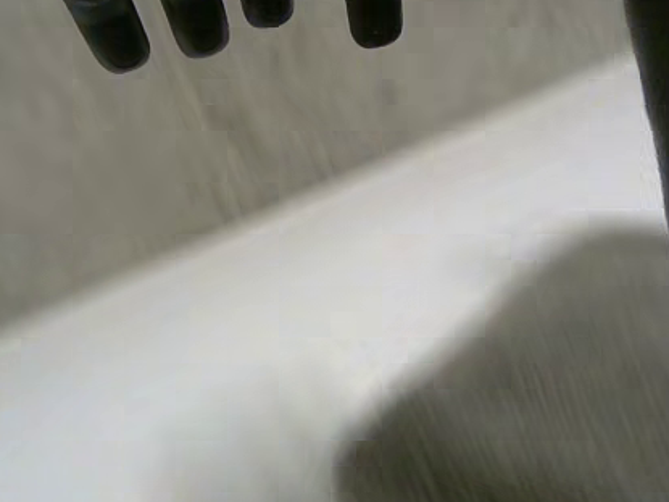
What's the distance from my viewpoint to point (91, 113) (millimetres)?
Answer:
597
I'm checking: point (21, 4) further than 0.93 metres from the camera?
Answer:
No.
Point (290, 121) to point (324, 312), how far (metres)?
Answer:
0.297
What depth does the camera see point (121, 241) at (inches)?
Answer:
25.0
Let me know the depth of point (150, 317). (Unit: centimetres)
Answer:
53.4
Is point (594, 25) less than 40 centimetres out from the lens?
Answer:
No.
